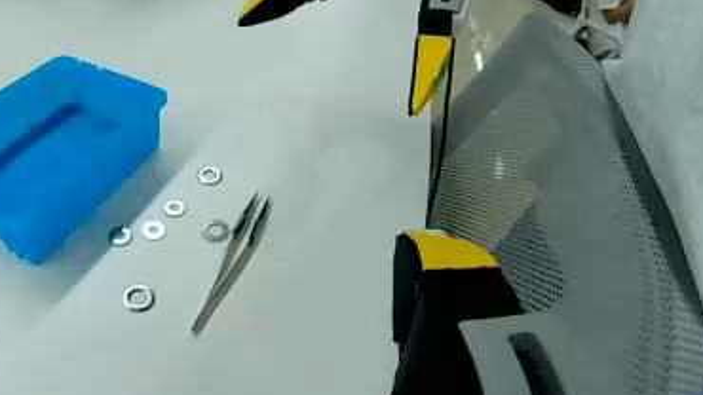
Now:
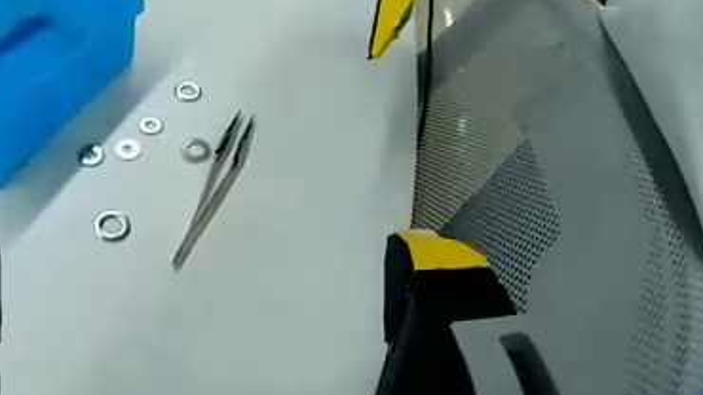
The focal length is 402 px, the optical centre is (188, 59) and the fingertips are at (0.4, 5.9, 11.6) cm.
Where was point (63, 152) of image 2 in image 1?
[95, 233]
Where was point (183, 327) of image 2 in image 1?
[204, 391]
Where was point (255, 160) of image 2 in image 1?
[270, 238]
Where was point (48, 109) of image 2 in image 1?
[81, 193]
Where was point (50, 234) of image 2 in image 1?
[82, 305]
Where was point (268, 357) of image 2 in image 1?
out of view
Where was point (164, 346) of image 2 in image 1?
out of view
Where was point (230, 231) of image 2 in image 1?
[249, 301]
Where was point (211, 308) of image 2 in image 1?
[231, 373]
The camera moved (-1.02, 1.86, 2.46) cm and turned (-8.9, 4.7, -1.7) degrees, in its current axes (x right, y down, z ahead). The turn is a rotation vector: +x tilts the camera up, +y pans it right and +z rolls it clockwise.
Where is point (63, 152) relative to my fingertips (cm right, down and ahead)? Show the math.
Same point in image 1: (95, 233)
Lens distortion: too large to triangulate
Depth ≈ 23.5 cm
Right of the camera ≈ -7.7 cm
Down from the camera ≈ 5.8 cm
From the fingertips = (right, down, depth) − fingertips = (-7.7, 5.8, 23.5) − (0.4, 5.9, 11.6) = (-8.1, -0.1, 11.9) cm
Between the fingers? no
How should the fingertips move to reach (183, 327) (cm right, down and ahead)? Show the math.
Same point in image 1: (204, 391)
Lens distortion: too large to triangulate
Depth ≈ 15.9 cm
Right of the camera ≈ -0.2 cm
Down from the camera ≈ 12.7 cm
From the fingertips = (right, down, depth) − fingertips = (-0.2, 12.7, 15.9) − (0.4, 5.9, 11.6) = (-0.6, 6.8, 4.3) cm
Between the fingers? no
